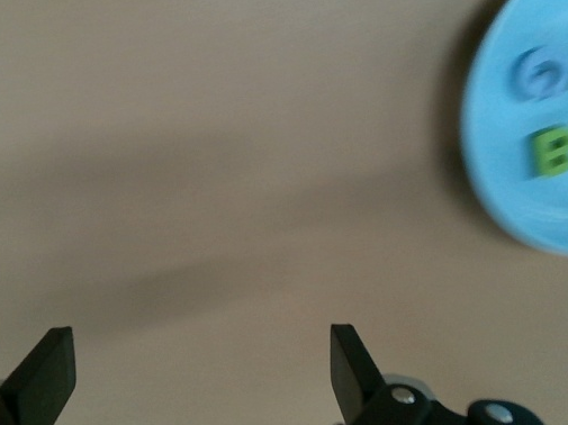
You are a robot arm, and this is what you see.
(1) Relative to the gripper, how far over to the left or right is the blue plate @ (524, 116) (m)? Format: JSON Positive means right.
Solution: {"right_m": 0.198}
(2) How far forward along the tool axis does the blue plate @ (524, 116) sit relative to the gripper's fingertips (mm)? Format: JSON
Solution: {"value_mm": 118}
